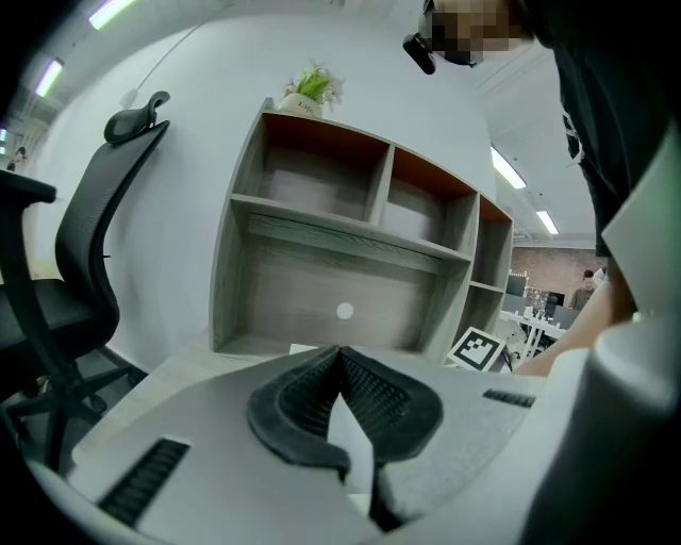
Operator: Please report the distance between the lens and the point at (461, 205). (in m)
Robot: It's about 0.433 m away.
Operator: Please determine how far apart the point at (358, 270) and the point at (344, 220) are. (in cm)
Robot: Close to 18.7 cm.
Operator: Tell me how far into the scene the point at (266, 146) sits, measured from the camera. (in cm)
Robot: About 34.4 cm from the camera.
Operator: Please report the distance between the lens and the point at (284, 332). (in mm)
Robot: 435 mm or so.
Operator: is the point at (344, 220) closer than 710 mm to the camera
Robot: yes
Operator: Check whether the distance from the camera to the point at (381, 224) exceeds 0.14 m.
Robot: yes
